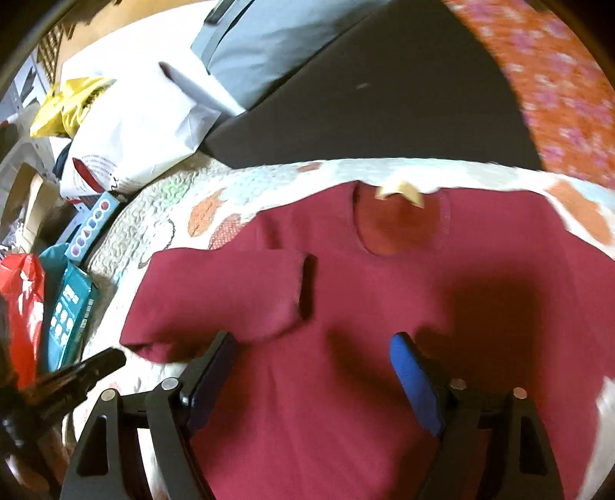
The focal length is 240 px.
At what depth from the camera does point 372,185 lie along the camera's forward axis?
0.758ft

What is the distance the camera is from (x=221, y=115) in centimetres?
48.8

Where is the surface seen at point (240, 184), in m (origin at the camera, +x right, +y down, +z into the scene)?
(-0.119, -0.156, 0.383)

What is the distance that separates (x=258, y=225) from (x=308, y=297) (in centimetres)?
11.3

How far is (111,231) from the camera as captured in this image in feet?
1.39

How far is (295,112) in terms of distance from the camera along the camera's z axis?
1.044 feet

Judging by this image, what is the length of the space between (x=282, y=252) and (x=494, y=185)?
241 millimetres

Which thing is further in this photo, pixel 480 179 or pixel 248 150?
pixel 248 150

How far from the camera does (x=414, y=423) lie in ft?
0.38

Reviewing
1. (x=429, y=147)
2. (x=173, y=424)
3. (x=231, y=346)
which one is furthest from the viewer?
(x=429, y=147)

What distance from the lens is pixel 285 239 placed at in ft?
0.80

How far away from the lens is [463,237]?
164 millimetres

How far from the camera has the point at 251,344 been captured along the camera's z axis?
0.20m

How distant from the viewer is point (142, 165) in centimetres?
41.7

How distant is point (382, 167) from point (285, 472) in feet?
1.09

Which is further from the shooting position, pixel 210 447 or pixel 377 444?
pixel 210 447

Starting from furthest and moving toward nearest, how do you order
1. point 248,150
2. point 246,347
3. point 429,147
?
point 248,150
point 429,147
point 246,347

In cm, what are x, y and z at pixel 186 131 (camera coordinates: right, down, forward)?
(-27.7, -32.3, 41.9)

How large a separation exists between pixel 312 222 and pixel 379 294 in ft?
0.35

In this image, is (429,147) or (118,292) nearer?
(429,147)

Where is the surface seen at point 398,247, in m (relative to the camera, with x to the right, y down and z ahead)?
(0.073, -0.021, 0.185)

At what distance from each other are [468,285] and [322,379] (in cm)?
12.5

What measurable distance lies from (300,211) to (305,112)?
7.60 inches
